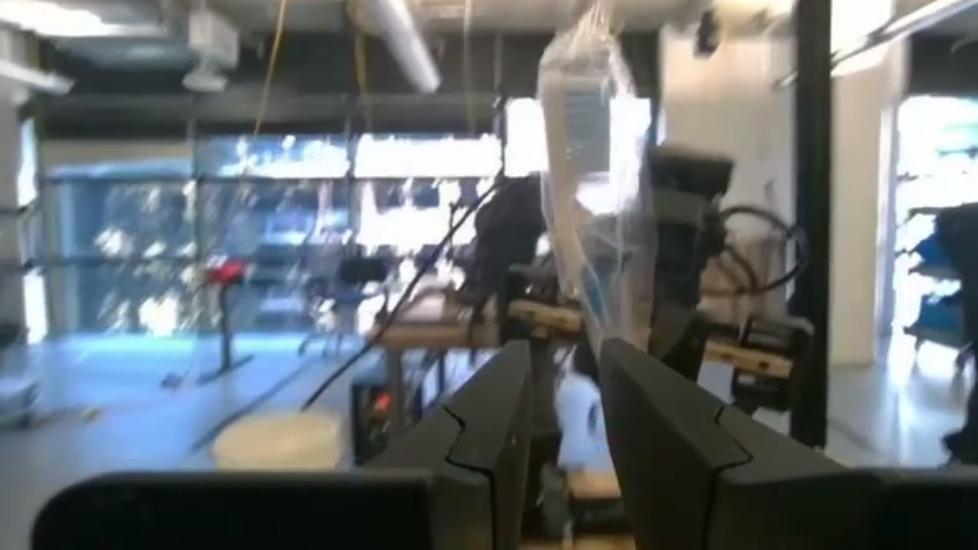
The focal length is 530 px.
Input: how far till the fingertips are even with the white-lidded canister located at [280, 441]
Answer in centimeters. Return JSON.
Output: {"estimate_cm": 26.6}
Input: vertical offset of the white-lidded canister located at [280, 441] from the tool axis in the tool frame? Answer in centimeters. Return JSON. Use signs: + is up.
Output: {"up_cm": -23.8}
Input: What lateral offset do the fingertips have to make up to be aligned with the white-lidded canister located at [280, 441]? Answer in centimeters. Return JSON. Positive means right.
Output: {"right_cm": -21.4}
